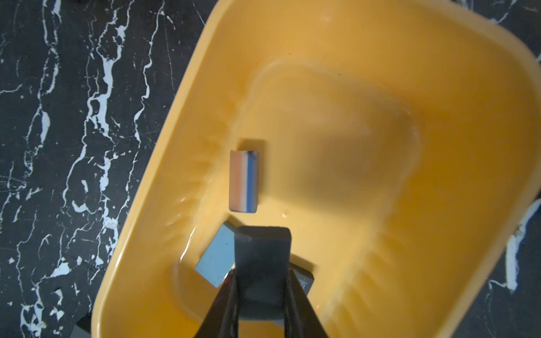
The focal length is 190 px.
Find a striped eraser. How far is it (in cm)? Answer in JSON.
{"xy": [244, 181], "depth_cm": 14.2}
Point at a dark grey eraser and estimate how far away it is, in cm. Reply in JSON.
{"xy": [261, 251], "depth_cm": 7.6}
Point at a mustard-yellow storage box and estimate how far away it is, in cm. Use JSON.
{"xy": [439, 205], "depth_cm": 11.6}
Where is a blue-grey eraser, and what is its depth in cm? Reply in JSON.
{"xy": [215, 260], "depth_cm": 15.3}
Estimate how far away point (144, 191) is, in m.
0.096
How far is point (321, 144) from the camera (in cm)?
14.9
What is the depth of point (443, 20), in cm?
8.5
